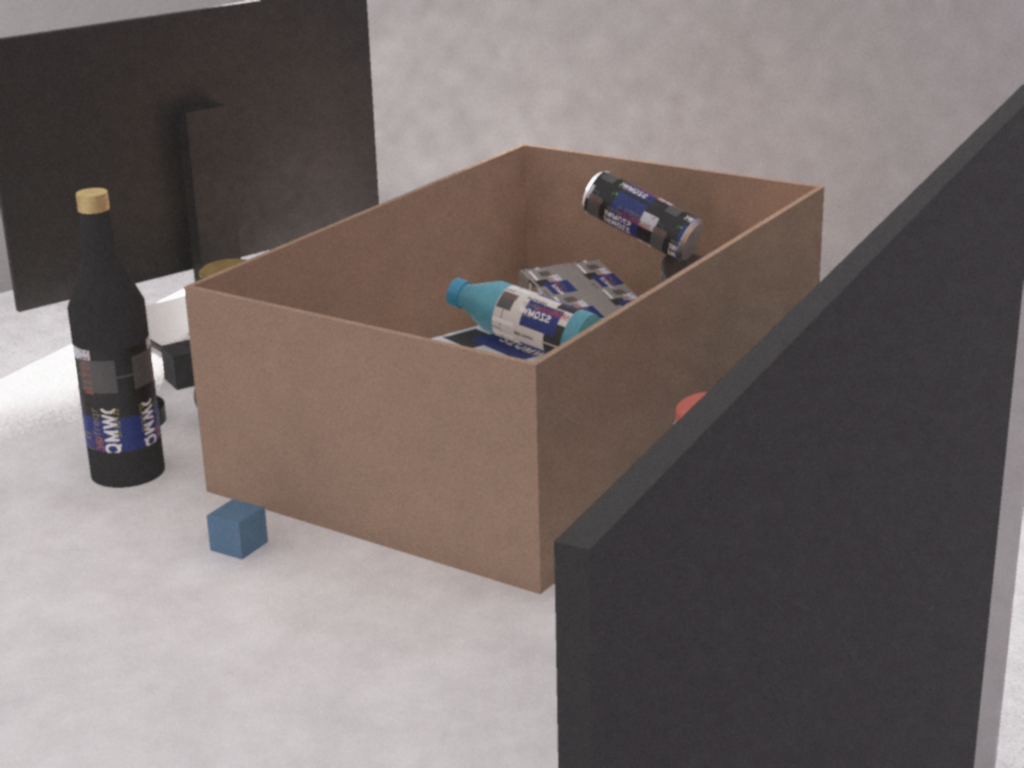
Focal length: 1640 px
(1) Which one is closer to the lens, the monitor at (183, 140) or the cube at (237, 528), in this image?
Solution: cube
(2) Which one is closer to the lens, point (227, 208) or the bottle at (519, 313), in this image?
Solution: bottle at (519, 313)
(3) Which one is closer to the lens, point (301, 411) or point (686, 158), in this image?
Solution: point (301, 411)
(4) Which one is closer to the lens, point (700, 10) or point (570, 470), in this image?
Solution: point (570, 470)
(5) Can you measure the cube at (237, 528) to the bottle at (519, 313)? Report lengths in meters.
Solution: 0.36
